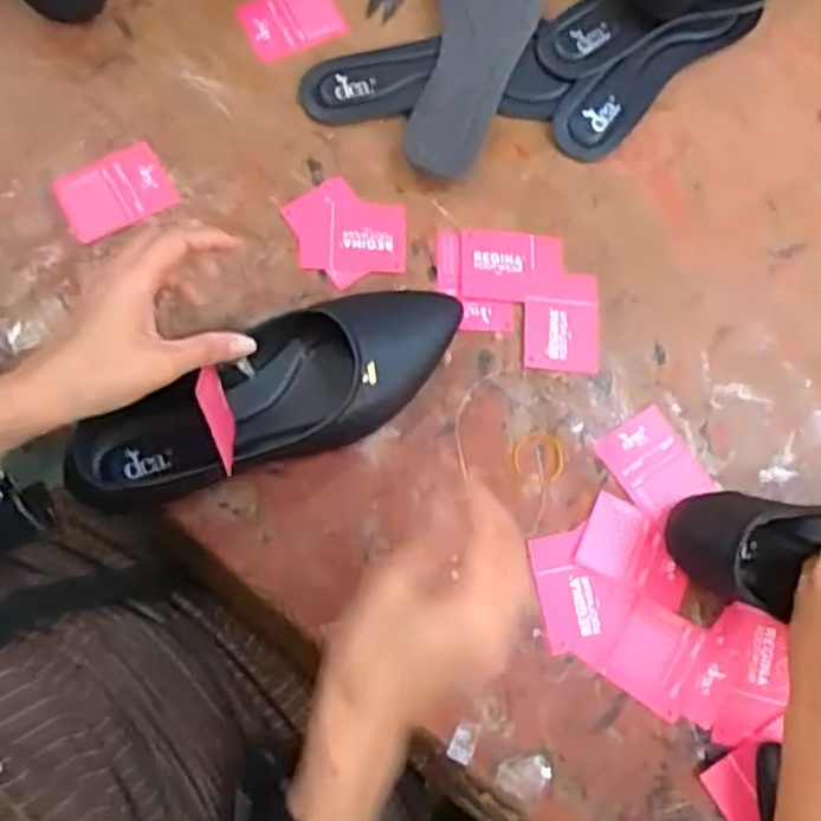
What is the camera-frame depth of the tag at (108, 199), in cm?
58.9
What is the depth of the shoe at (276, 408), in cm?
52.9
